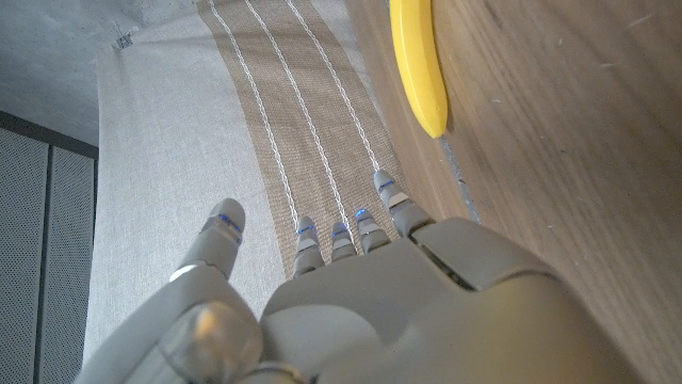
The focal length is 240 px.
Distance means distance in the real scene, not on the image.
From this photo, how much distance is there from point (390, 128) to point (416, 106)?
308mm

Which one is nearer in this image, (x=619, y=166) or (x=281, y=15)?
(x=619, y=166)

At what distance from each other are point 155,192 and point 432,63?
707 millimetres

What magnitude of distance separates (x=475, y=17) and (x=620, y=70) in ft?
0.32

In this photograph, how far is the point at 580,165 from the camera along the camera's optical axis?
0.12 meters

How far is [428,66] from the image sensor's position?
21.6 cm

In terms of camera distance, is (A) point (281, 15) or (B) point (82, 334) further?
(B) point (82, 334)

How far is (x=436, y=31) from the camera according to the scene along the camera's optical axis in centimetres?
21.0

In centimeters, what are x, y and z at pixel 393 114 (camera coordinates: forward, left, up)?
(45.8, -11.1, 14.6)

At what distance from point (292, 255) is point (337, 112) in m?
0.34

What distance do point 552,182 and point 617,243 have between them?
1.48 inches

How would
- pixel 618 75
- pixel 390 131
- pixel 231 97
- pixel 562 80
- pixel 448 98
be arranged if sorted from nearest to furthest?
pixel 618 75 → pixel 562 80 → pixel 448 98 → pixel 390 131 → pixel 231 97

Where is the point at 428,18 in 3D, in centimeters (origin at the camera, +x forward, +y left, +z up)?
(20.6, -8.0, 14.2)

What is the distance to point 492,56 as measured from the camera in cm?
15.2

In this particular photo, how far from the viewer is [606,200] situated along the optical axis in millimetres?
107

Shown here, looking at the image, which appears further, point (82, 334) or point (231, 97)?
point (82, 334)

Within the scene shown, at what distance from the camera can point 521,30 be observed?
126mm

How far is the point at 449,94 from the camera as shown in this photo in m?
0.22

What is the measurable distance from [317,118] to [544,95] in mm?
522

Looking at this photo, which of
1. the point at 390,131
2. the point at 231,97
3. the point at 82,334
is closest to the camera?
the point at 390,131

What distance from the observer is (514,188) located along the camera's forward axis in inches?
6.63

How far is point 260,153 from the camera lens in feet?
1.98

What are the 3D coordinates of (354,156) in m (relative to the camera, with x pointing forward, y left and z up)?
(0.559, -0.043, 0.089)
